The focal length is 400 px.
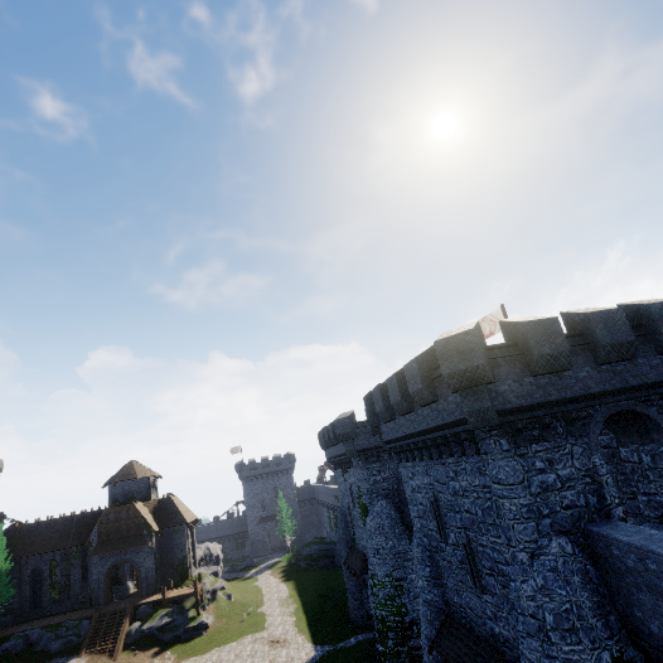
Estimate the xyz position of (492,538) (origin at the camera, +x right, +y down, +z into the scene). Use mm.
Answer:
(5494, 7191, 13894)

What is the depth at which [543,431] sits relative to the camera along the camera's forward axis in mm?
13543

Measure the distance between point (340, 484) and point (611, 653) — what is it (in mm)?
28742

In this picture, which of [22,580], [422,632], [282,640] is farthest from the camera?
[22,580]

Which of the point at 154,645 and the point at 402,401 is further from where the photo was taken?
the point at 154,645

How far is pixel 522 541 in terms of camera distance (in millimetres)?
12471

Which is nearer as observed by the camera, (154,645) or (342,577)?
(154,645)

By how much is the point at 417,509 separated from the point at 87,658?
32.1m

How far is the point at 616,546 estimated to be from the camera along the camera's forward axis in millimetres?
11163

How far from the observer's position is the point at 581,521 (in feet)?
42.1

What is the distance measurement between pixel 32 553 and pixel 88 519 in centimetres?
583

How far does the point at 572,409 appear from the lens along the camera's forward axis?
13.7m

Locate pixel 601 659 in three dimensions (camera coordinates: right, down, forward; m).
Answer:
(7.22, 8.84, 10.84)

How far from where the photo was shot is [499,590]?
13813 mm

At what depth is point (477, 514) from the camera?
48.1 ft

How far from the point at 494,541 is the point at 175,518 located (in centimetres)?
4084

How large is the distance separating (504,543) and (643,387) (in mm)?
7198

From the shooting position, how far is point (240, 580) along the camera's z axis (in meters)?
55.5

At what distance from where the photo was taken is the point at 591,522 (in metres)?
12.9

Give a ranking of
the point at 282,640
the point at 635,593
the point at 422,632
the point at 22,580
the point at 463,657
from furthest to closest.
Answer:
1. the point at 22,580
2. the point at 282,640
3. the point at 422,632
4. the point at 463,657
5. the point at 635,593

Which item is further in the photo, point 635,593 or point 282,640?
point 282,640

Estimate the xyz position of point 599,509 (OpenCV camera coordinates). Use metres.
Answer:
(8.48, 5.73, 13.08)

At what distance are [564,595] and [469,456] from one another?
4647 mm
